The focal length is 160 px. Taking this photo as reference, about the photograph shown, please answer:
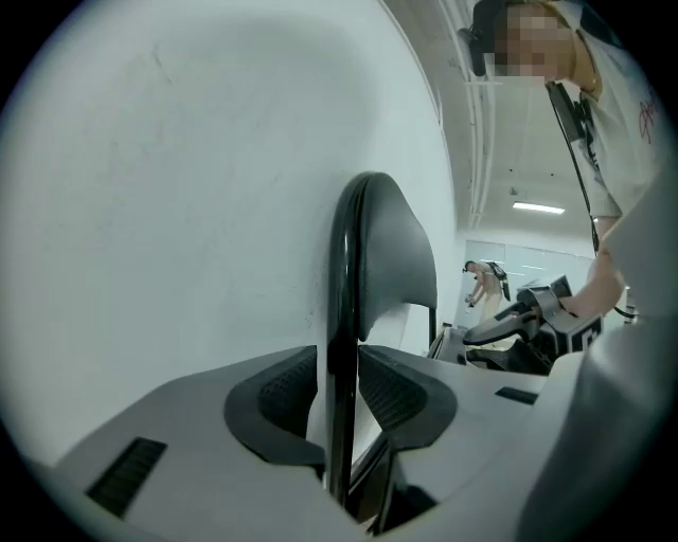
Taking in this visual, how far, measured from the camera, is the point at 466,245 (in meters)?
3.675

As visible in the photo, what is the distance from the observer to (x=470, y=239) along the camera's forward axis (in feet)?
11.783

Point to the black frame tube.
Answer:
(341, 275)
